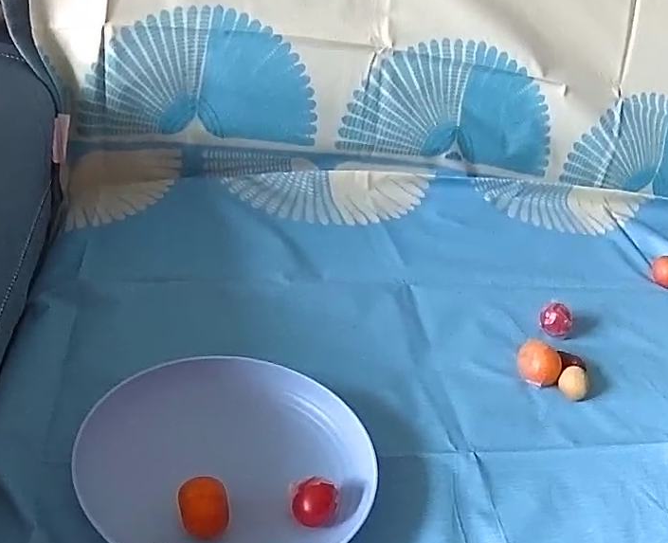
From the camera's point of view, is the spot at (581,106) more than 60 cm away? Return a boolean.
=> true
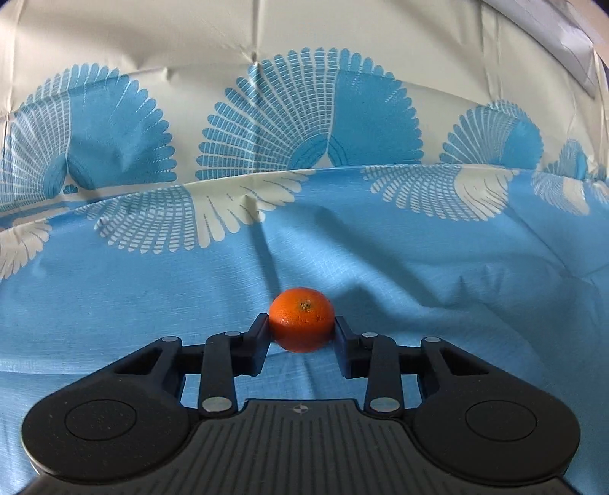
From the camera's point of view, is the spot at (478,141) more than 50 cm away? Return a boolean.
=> false
